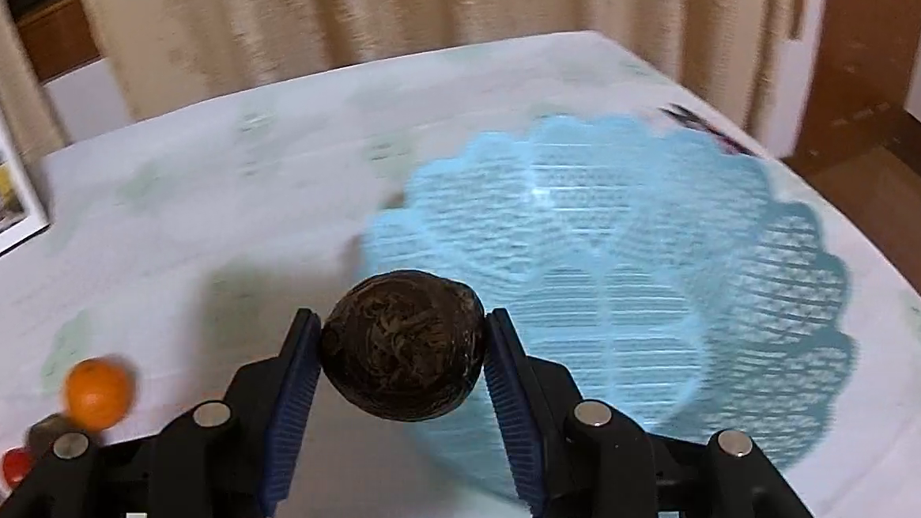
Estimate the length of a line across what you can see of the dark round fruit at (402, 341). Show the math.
Physical span ≈ 3.7 cm
Edge pixels: (402, 270), (402, 420)
Span in the image = 420 - 270 = 150 px
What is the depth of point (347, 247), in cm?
28.9
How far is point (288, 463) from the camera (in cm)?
7.6
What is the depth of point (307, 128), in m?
0.413
